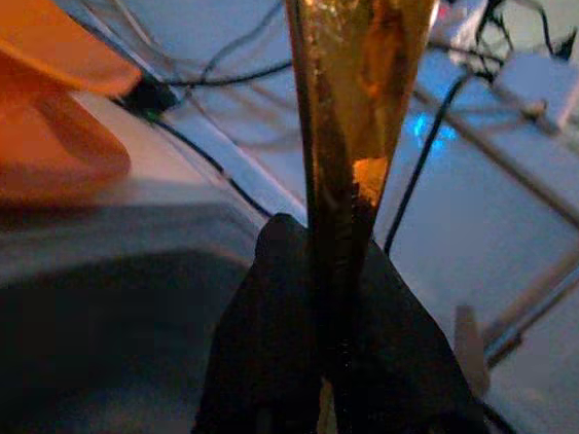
Operator: How far is the spot at pixel 378,309 from me, looking through this camera? Round it. Reply in plain English.
Robot: I'd estimate 6 centimeters.
Operator: How far is the spot at pixel 370,288 from where the picture was taken? Round it. Reply in plain English.
Robot: 7 centimeters or so.
Operator: I need to know which of the spot at pixel 265,308 and the spot at pixel 153,134 is farther from the camera. Reply in plain English.
Robot: The spot at pixel 153,134 is farther.
Operator: Where along the depth axis is the spot at pixel 237,151, counting from the camera? Round it. Reply in plain English.
Robot: The camera is 44 centimeters from the spot at pixel 237,151.
Operator: Tell me how far into the scene the spot at pixel 112,14 sits, measured from the camera. Round it. Reply in plain English.
Robot: I'd say 48 centimeters.
Operator: Distance between the spot at pixel 237,151 and the spot at pixel 158,101 please
Round it. Reply in plain English.
Robot: Estimated: 10 centimeters.
Operator: Measure the spot at pixel 265,308 to the spot at pixel 378,309, straight line. Round it. Reply in plain English.
Robot: The distance is about 2 centimeters.
Operator: How far away does the spot at pixel 158,101 sit from the point where this was shot? Round it. Reply in plain English.
Robot: It's about 42 centimeters away.
